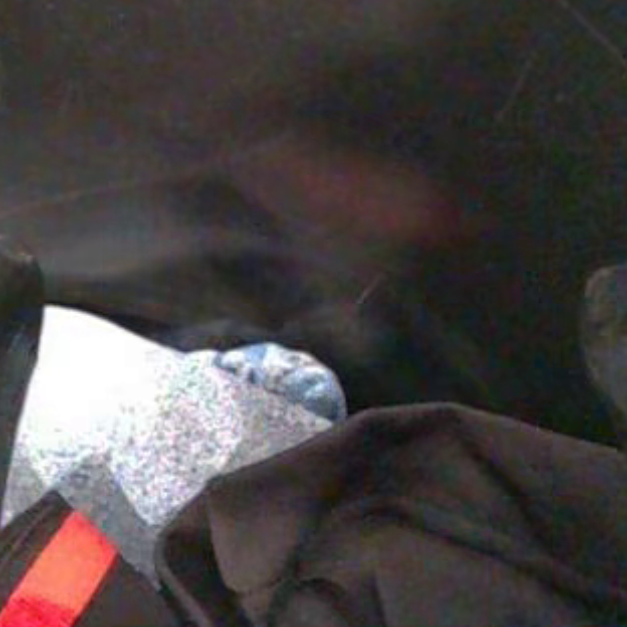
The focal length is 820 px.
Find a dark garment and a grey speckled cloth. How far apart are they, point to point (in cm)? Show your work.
Dark garment: pixel (429, 543), depth ≈ 16.6 cm
Grey speckled cloth: pixel (131, 423), depth ≈ 21.2 cm
Gap across the image ≈ 6.8 cm
Depth gap = 21.2 - 16.6 = 4.6 cm
Distance = sqrt(gap across the image^2 + depth gap^2) = sqrt(6.8^2 + 4.6^2) = 8.2 cm
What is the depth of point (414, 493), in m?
0.172
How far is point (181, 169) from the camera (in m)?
0.193
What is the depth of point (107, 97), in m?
0.180
